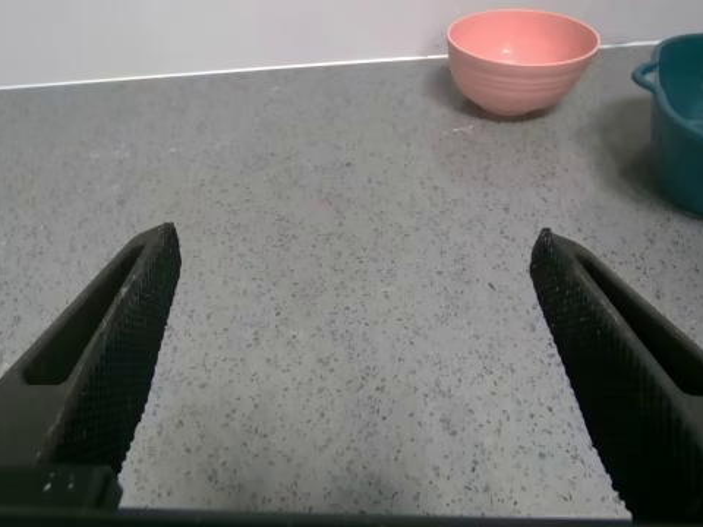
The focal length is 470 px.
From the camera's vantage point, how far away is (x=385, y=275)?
0.353m

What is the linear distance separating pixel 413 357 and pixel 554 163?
0.256m

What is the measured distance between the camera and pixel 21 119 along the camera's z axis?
533 mm

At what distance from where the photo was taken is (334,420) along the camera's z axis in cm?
27.4

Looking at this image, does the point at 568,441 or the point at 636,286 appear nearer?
the point at 568,441

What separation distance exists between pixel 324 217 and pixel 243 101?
23.6 cm

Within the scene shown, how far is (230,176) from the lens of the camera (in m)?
0.443

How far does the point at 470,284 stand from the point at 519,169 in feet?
0.513

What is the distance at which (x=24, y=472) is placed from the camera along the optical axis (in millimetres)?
57

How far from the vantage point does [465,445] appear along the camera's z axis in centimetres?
26.5

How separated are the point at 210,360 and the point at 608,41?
0.647 meters

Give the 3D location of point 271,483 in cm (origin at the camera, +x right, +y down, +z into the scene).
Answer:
(-4.3, 11.7, 24.9)

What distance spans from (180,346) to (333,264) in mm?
126

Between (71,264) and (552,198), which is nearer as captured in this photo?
(71,264)

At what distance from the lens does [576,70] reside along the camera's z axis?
45.0cm

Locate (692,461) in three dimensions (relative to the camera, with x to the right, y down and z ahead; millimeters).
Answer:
(49, 28, 72)

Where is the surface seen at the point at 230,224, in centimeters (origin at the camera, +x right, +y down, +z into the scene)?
(-10.3, -3.3, 39.5)

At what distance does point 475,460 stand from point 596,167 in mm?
309

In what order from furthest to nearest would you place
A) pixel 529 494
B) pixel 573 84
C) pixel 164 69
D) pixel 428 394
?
pixel 164 69 > pixel 573 84 > pixel 428 394 > pixel 529 494

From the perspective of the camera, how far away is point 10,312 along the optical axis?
32.9cm

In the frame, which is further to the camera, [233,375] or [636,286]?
[636,286]

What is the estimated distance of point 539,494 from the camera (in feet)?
0.813

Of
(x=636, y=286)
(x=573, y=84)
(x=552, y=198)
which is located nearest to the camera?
(x=636, y=286)
